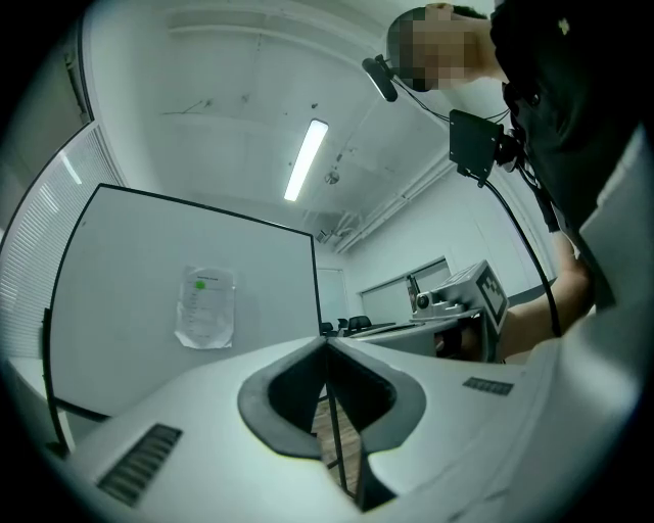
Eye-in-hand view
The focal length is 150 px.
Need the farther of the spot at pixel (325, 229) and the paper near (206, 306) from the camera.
the spot at pixel (325, 229)
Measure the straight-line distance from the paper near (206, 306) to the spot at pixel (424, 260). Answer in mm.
2640 millimetres
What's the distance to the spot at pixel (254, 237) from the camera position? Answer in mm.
678 millimetres
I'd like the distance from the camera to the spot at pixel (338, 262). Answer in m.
3.82 metres
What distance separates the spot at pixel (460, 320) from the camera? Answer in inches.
5 inches
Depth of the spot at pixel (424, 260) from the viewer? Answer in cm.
220 centimetres
